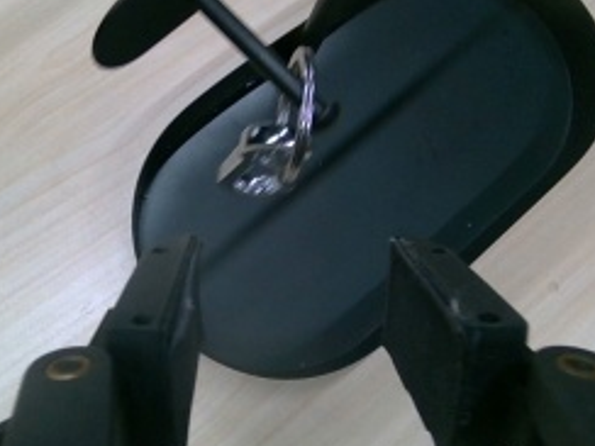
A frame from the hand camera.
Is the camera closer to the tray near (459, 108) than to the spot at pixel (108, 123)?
No.
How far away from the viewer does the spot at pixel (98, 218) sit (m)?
0.272 meters.
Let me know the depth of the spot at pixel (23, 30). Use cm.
28.4 centimeters.
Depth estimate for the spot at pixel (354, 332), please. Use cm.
28.8 centimeters.
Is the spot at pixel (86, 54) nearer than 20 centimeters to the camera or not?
No.
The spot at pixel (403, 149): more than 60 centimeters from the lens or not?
No.
